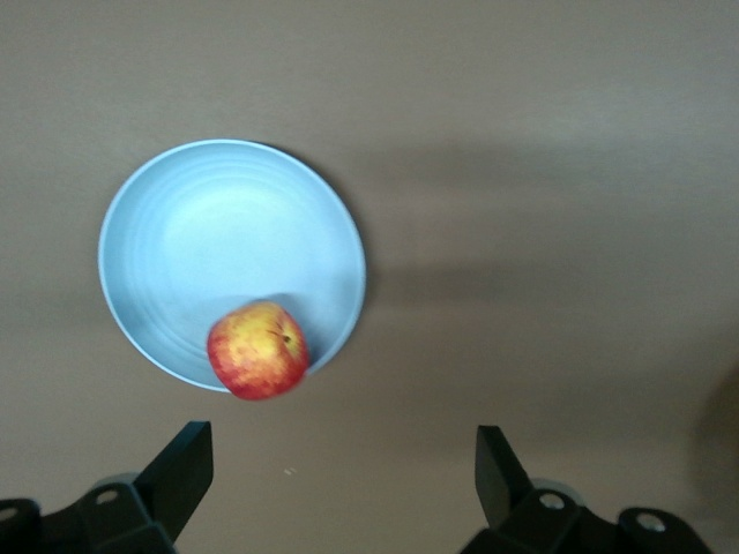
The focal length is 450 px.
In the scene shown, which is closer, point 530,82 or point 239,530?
point 530,82

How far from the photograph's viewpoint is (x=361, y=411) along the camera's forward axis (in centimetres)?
40.8

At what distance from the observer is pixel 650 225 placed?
0.373 meters

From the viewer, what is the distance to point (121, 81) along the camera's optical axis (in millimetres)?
324

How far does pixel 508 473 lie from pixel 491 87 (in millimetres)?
300

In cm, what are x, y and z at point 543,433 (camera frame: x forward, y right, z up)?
(42.4, 16.2, -14.4)

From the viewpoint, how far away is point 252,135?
1.109 ft

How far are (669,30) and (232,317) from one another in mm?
388

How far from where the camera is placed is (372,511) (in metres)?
0.440

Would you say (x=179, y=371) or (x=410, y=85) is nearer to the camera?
(x=410, y=85)

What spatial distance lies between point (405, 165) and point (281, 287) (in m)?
0.140

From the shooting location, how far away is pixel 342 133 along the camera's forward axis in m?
0.341

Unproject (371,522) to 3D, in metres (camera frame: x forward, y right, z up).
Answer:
(0.443, -0.002, -0.239)

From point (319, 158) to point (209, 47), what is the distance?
109 mm

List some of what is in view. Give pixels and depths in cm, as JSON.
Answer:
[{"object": "plate", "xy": [221, 242], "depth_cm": 35.3}]

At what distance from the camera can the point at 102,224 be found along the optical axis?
35.1cm

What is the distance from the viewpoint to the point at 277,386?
12.68 inches
